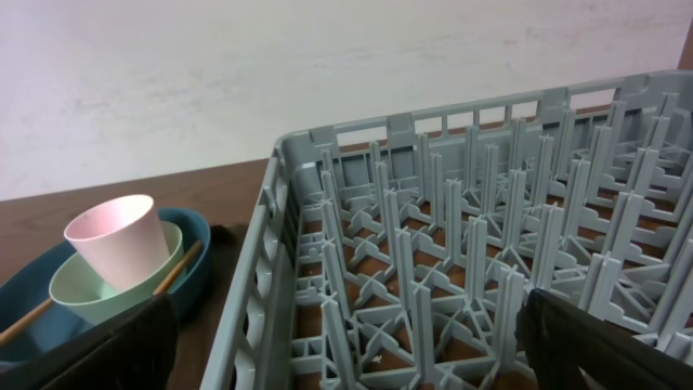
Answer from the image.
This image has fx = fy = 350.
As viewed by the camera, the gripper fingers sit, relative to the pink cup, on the right.
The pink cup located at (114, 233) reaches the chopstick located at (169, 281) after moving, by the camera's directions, 4.3 cm to the right, 4.4 cm down and 1.1 cm forward.
